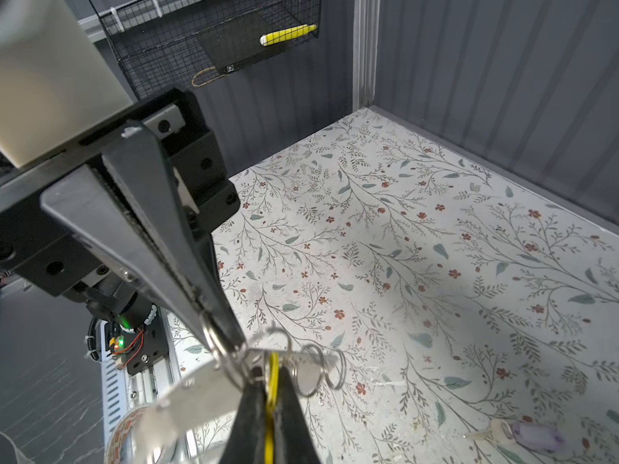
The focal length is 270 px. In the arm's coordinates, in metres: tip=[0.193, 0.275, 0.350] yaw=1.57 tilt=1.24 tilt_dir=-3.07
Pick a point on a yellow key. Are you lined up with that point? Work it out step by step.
Yellow key: pixel (274, 381)
Going straight down, the gripper lands: below the picture
Offset right in the picture ≈ 0.003 m
Offset up in the picture ≈ -0.004 m
Picture right, in the arm's axes = (cos(yaw), sin(yaw)) = (cos(1.57), sin(1.57)) = (0.001, 1.000)
Picture up, in the arm's axes = (-sin(yaw), cos(yaw)) = (-1.000, 0.001)
Move = offset right × picture right + offset up × picture up = 0.003 × (0.001, 1.000) + (-0.004) × (-1.000, 0.001) = (0.004, 0.003) m
New position = tip + move = (0.193, 0.275) + (0.004, 0.003) = (0.197, 0.278) m
Distance to move = √(0.004² + 0.003²) = 0.005 m
Lined up (within 0.02 m)? 0.005 < 0.02, so yes
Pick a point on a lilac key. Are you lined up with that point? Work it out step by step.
Lilac key: pixel (535, 436)
Going straight down, the gripper lands: below the picture
Offset right in the picture ≈ 0.243 m
Offset up in the picture ≈ 0.032 m
Picture right, in the arm's axes = (cos(yaw), sin(yaw)) = (cos(1.57), sin(1.57)) = (0.001, 1.000)
Picture up, in the arm's axes = (-sin(yaw), cos(yaw)) = (-1.000, 0.001)
Move = offset right × picture right + offset up × picture up = 0.243 × (0.001, 1.000) + 0.032 × (-1.000, 0.001) = (-0.032, 0.243) m
New position = tip + move = (0.193, 0.275) + (-0.032, 0.243) = (0.161, 0.518) m
Distance to move = √((-0.032)² + 0.243²) = 0.245 m
Lined up (within 0.02 m)? 0.245 ≥ 0.02, so no
